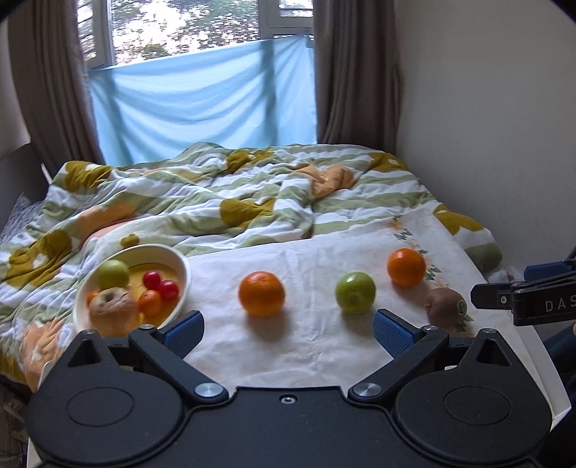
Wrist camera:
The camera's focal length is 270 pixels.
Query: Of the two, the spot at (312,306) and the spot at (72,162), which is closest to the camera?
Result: The spot at (312,306).
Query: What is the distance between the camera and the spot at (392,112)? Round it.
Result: 121cm.
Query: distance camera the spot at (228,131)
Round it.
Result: 139cm.
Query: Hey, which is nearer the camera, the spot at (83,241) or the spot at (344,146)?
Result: The spot at (83,241).
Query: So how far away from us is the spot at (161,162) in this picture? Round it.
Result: 122cm.
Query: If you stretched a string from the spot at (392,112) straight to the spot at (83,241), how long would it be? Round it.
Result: 153cm.
